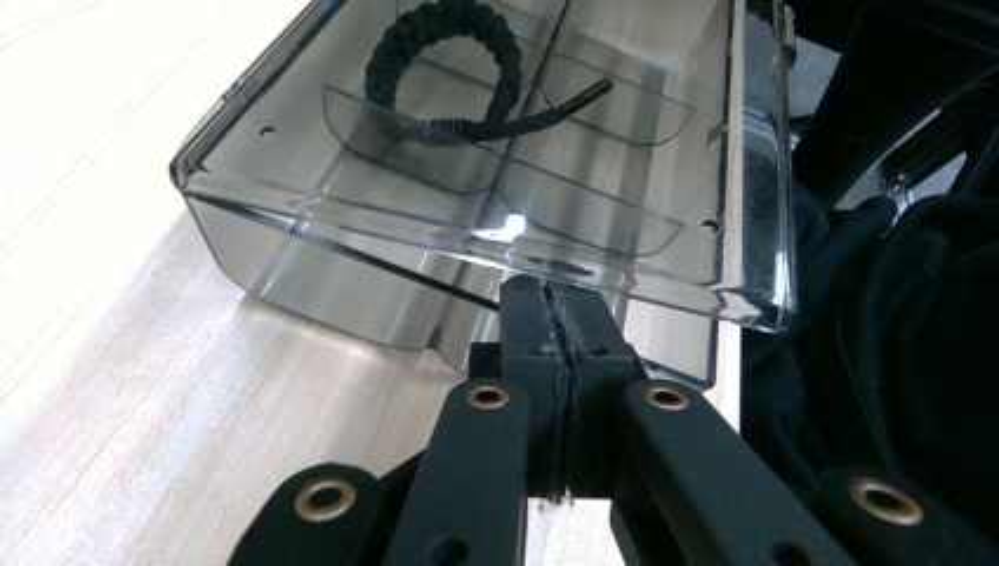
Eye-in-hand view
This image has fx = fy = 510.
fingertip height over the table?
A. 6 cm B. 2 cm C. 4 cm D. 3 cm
C. 4 cm
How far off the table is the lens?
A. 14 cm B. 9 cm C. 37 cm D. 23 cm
A. 14 cm
